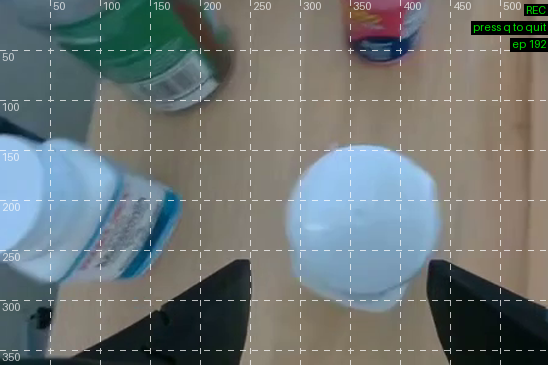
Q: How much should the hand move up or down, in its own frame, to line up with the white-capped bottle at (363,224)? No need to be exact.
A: up by 2 centimeters
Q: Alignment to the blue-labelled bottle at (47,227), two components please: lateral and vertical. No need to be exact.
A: left by 9 centimeters and up by 1 centimeter
